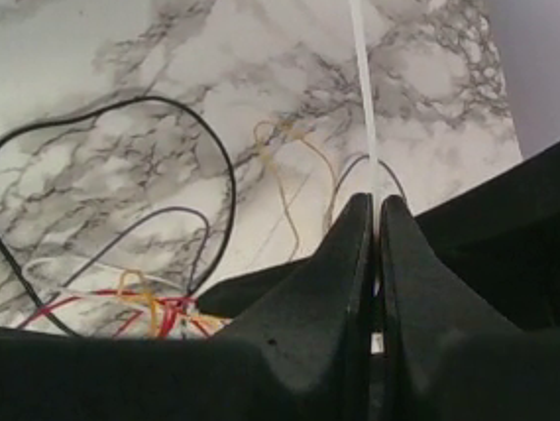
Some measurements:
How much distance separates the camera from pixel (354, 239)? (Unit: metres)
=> That's 0.12 m.
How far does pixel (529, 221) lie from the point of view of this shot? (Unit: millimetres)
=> Estimated at 190 mm.
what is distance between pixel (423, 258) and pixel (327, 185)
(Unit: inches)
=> ~17 in
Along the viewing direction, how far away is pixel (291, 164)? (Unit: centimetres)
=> It's about 51 cm away.
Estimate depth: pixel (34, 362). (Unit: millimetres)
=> Around 36 mm.
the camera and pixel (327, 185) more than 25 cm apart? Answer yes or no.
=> yes
